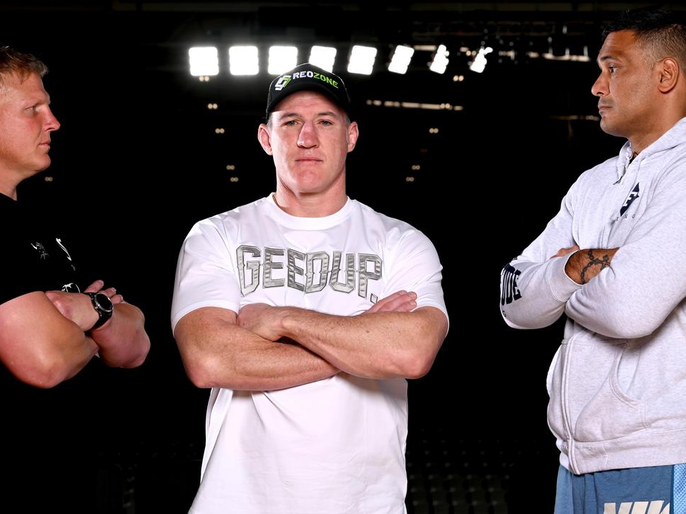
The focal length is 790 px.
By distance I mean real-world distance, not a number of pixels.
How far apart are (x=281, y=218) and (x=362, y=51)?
5.94 metres

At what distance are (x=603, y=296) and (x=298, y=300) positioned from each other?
80 cm

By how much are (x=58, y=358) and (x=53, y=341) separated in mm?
43

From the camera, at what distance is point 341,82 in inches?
98.1

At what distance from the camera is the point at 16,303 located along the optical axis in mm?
1951

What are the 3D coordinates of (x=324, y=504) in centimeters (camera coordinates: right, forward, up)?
(-5, 201, -63)

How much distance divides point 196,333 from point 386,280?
1.85 feet

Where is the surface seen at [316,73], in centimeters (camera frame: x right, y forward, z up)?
(-8, 239, 55)

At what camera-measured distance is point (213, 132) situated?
1571cm

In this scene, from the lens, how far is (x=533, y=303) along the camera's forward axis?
213cm

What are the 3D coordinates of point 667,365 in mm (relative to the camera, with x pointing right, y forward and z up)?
(775, 1899, -260)

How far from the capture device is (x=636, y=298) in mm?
1838

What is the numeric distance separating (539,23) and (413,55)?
139cm

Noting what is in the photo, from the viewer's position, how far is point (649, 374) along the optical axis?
191cm

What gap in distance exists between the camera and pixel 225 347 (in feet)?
6.70

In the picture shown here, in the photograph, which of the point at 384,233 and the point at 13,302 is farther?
the point at 384,233

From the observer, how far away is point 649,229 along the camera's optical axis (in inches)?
75.0

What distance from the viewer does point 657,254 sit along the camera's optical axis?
1856 mm

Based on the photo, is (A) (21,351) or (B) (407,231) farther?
(B) (407,231)

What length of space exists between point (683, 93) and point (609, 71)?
0.21m

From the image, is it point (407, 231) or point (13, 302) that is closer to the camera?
point (13, 302)
